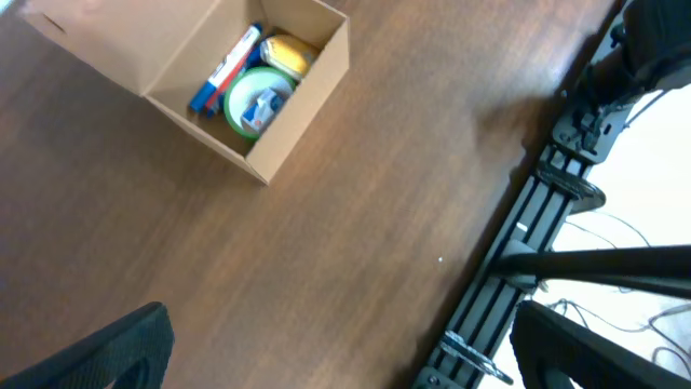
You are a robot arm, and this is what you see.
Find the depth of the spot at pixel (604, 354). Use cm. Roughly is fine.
Around 6 cm.
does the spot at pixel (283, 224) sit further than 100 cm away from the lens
No.
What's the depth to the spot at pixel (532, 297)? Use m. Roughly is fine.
Around 0.41 m.
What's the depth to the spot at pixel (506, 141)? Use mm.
Around 449 mm.
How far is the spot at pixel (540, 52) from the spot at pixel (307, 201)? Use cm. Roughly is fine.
Around 37 cm.
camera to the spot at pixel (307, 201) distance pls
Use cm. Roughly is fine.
Around 44 cm.
